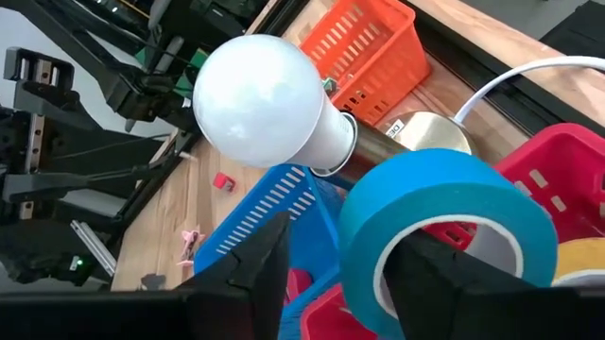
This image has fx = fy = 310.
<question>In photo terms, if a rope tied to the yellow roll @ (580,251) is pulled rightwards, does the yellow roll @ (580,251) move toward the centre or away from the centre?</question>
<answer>away from the centre</answer>
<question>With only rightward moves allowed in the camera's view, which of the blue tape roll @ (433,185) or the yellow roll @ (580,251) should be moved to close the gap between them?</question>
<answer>the blue tape roll</answer>
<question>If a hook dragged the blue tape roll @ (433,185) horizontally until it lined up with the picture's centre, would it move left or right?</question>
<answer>left</answer>
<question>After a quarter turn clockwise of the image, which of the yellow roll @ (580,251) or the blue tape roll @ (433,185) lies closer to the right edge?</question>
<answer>the blue tape roll</answer>
